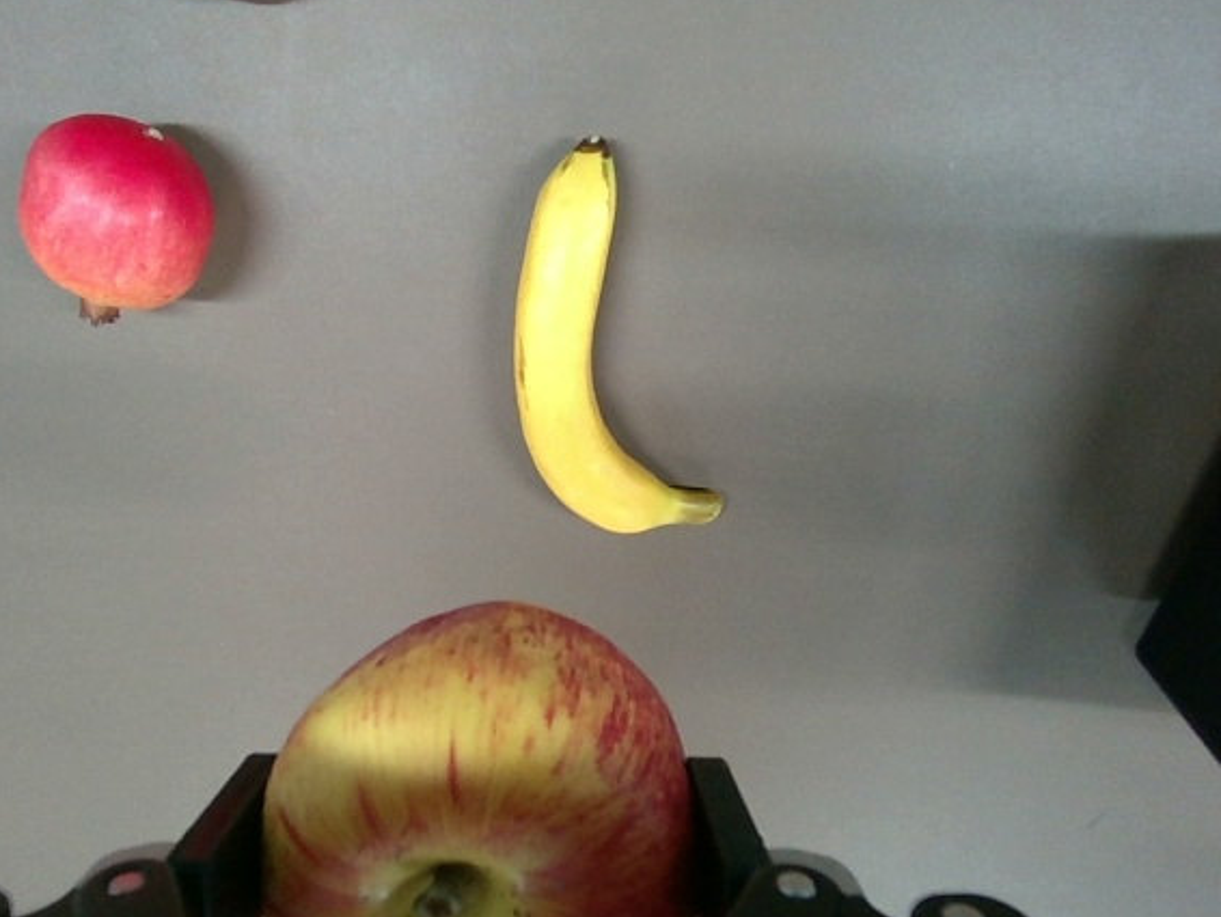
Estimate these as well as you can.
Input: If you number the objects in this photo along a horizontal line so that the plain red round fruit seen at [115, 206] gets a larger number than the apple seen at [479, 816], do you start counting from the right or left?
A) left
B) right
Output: B
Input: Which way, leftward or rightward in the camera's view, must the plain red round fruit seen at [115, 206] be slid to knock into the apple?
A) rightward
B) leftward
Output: A
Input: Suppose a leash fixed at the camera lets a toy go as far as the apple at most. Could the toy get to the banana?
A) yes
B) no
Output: B
